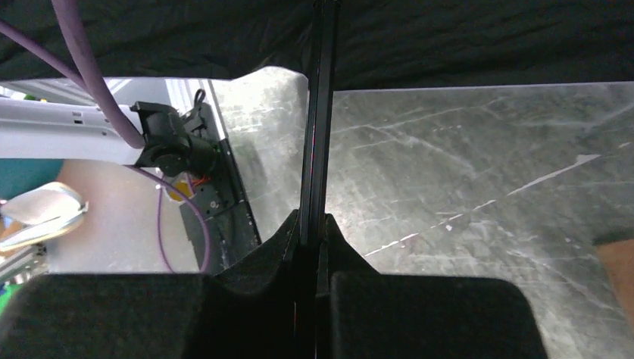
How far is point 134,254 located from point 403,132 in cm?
51.9

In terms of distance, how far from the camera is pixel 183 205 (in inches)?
22.55

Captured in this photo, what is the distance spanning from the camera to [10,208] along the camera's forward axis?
2.251ft

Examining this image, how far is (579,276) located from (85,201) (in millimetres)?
831

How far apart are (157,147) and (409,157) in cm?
32.9

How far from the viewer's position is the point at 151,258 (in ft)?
1.925

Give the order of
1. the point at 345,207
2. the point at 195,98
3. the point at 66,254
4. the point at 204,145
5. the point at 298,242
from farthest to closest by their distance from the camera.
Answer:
the point at 66,254, the point at 195,98, the point at 204,145, the point at 345,207, the point at 298,242

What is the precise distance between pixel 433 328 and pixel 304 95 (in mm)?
503

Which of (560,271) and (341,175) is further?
(341,175)

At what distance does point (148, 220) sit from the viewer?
0.603 m

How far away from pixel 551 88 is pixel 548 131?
0.168ft

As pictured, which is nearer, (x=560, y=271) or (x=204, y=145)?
(x=560, y=271)

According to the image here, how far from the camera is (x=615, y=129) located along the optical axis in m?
0.345

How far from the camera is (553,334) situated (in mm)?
342

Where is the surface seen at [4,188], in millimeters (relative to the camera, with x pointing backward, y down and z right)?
(-644, 17, -604)

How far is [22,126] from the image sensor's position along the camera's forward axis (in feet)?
1.107

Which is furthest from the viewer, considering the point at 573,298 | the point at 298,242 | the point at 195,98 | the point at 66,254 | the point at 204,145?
the point at 66,254

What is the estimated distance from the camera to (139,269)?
595mm

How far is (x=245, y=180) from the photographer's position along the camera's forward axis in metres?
0.533

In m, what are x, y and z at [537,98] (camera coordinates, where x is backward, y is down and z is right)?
(-0.380, -0.097, 0.262)

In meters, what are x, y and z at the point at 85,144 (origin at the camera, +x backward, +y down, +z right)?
(-0.383, -0.041, -0.267)

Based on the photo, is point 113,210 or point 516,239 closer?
point 516,239

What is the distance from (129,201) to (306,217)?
2.068 feet
